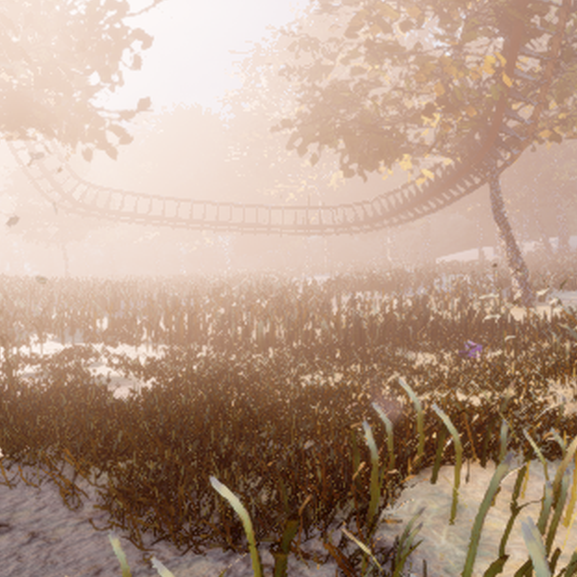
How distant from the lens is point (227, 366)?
14357 mm

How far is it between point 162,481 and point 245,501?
162 cm

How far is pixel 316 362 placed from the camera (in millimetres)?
14884

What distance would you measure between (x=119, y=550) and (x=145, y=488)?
7.04ft

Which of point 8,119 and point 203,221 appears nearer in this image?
point 8,119

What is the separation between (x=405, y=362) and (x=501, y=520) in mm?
9491

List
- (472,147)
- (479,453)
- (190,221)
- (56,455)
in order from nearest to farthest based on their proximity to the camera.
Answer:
(479,453) → (56,455) → (472,147) → (190,221)

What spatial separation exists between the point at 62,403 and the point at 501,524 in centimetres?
720

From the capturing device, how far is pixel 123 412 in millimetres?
10232

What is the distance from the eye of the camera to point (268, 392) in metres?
10.5

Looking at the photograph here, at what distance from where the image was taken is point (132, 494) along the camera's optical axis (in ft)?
19.6

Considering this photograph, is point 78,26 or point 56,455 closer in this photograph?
point 56,455

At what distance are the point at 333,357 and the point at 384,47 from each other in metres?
12.8

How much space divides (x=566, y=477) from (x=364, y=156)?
21162mm

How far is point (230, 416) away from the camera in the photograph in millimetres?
8634

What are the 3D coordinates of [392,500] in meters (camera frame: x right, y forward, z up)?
(1.00, 5.49, -2.00)

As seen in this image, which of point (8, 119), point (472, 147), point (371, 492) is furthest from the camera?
point (472, 147)

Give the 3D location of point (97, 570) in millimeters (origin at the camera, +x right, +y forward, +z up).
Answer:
(-1533, 4901, -2300)

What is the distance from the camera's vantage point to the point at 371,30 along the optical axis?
20851mm

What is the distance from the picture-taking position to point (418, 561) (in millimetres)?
4721

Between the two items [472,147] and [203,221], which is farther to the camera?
[203,221]

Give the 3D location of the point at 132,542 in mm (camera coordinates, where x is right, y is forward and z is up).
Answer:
(-1285, 5035, -2137)

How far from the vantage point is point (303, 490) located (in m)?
5.41
